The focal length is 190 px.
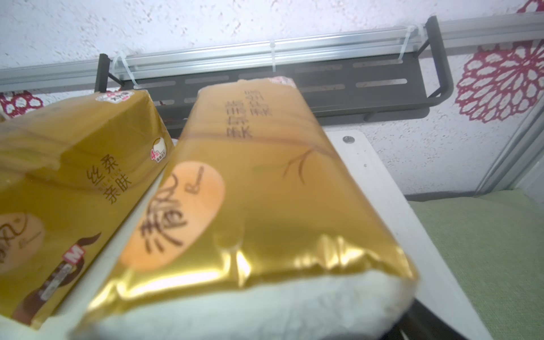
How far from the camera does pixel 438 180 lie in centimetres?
49.1

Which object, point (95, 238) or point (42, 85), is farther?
point (42, 85)

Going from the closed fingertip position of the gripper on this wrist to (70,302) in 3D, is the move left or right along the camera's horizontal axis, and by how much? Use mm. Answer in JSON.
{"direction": "left", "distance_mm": 120}

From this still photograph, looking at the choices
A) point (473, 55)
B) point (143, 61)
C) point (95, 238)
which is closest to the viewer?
point (95, 238)

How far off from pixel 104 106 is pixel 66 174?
0.065m

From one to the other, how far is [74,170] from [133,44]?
29.9cm

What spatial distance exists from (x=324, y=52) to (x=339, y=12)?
6.2 cm

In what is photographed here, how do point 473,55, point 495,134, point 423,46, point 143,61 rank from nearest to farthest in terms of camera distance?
point 423,46, point 143,61, point 473,55, point 495,134

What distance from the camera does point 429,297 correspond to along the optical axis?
0.099m

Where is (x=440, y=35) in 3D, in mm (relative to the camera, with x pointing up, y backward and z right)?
(157, -245, 220)

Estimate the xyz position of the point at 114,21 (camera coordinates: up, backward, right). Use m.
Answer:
(0.215, -0.301, -0.245)

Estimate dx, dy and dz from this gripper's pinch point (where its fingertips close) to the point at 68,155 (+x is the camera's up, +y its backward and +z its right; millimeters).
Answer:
(57, -23, -125)

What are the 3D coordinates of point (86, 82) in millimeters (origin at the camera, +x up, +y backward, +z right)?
(140, -338, -324)

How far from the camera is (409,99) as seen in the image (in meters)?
0.260

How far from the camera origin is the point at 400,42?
28.1 cm

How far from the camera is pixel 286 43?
285 mm

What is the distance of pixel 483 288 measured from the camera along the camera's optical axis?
273 millimetres

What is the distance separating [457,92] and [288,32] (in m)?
0.342

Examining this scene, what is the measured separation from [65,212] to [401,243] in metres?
0.207

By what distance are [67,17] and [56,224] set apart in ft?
1.206

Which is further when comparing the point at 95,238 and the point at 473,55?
the point at 473,55

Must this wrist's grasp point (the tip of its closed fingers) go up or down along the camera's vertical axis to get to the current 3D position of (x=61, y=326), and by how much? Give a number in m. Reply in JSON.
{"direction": "down", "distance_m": 0.033}

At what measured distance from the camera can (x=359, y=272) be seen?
4.6 centimetres

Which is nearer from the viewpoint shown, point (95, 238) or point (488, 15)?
point (95, 238)

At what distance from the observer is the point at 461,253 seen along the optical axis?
313 mm

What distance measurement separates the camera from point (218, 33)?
309mm

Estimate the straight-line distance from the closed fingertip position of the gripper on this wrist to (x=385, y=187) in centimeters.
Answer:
11.7
